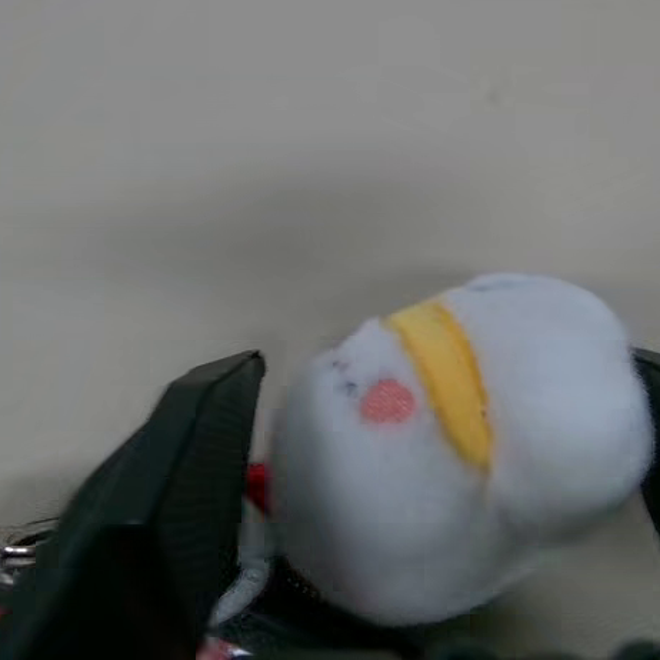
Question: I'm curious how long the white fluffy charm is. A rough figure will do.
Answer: About 65 mm, I think.

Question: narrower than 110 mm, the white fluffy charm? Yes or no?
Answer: yes

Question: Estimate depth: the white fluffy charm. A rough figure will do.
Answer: The camera is 76 mm from the white fluffy charm.

